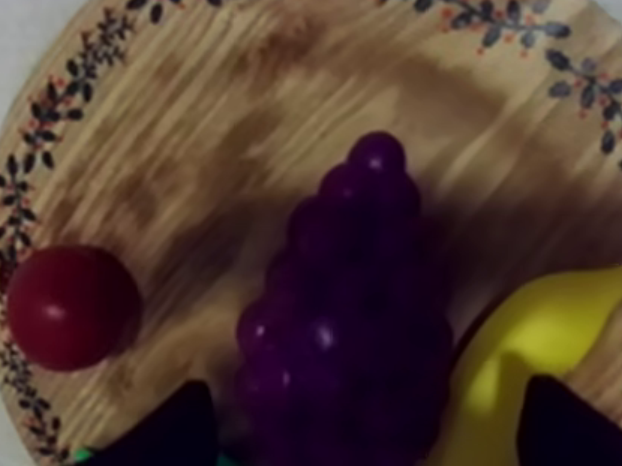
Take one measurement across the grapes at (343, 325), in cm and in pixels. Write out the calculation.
True size ≈ 6.3 cm
Opposite edges: (264, 286), (448, 377)
Size in the image = sqrt((448 - 264)^2 + (377 - 286)^2) = 205 px
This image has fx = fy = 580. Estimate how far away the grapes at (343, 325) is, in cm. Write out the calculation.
Distance = focal length * true size / size in the image = 580 * 6.3 / 205 = 17.8 cm
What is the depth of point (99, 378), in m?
0.244
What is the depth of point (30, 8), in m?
0.219
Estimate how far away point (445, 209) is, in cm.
20.5
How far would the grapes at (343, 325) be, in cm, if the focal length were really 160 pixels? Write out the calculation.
Distance = focal length * true size / size in the image = 160 * 6.3 / 205 = 4.9 cm
